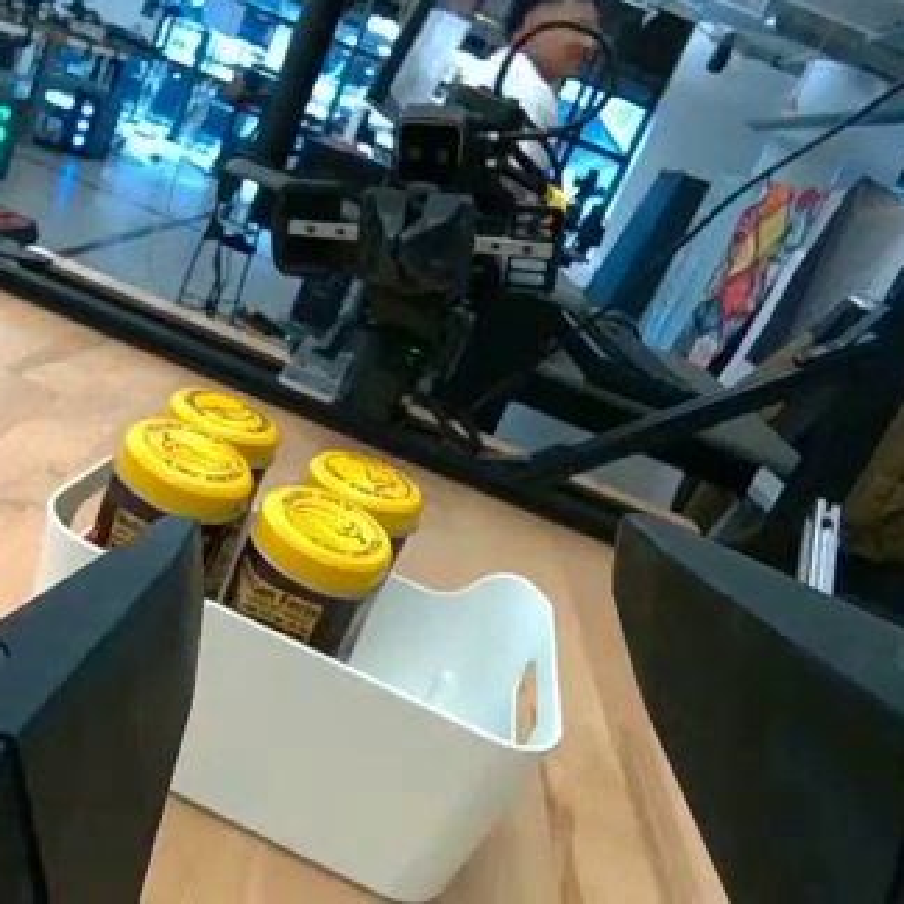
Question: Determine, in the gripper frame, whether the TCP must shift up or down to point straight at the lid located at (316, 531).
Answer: down

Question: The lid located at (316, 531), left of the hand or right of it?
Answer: left

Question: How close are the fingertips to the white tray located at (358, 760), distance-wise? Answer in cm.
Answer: roughly 21.2 centimeters

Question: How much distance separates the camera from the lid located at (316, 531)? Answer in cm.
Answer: roughly 30.1 centimeters

